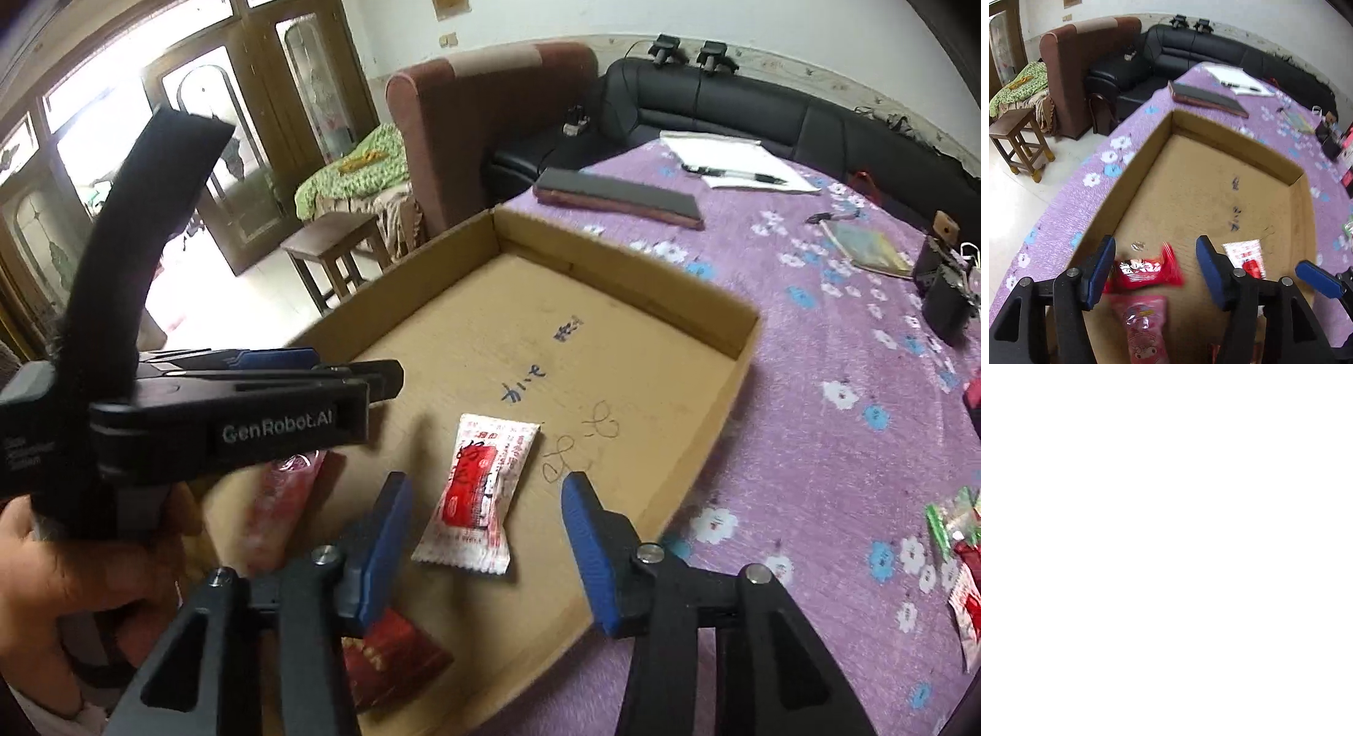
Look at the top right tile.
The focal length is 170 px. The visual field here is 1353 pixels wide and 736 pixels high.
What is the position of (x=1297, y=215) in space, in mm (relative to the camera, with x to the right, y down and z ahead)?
(165, 39, 175)

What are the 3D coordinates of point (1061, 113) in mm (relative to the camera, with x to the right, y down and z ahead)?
(-788, -524, 1009)

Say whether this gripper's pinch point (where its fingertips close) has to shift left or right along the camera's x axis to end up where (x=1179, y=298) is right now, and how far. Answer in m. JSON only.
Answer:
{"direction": "right", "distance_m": 0.021}

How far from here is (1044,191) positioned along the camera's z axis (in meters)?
0.95

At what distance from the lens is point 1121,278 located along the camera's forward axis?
0.349 ft

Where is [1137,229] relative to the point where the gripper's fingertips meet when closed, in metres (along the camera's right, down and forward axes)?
(-0.018, -0.001, 0.020)

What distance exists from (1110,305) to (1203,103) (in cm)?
31.2

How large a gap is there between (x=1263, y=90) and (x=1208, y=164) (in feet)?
1.44

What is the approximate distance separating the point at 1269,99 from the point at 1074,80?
112.1cm

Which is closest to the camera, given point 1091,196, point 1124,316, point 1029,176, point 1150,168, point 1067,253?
point 1124,316

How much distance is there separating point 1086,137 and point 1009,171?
0.79 metres

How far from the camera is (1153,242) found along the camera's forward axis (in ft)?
0.47

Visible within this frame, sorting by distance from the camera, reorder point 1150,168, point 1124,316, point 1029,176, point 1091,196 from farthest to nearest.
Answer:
point 1029,176, point 1150,168, point 1091,196, point 1124,316

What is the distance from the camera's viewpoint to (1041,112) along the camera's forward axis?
3.189 feet

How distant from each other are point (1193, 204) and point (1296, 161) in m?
0.24

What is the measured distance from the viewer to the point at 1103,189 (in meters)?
0.16

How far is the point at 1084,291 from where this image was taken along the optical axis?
0.192 feet

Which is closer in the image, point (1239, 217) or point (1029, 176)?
point (1239, 217)

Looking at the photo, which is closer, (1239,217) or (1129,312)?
(1129,312)

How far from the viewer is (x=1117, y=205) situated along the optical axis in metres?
0.14

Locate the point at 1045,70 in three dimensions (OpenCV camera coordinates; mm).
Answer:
(-1418, -1358, 1287)

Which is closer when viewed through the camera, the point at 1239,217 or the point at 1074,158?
the point at 1239,217

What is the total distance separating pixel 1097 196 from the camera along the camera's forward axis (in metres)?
0.16

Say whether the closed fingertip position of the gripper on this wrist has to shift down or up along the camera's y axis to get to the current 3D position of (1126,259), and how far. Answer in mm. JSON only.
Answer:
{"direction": "down", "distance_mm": 22}

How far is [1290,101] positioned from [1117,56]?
1.27 m

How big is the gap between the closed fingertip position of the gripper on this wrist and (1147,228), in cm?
2.3

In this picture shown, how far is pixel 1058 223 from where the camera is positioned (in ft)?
0.44
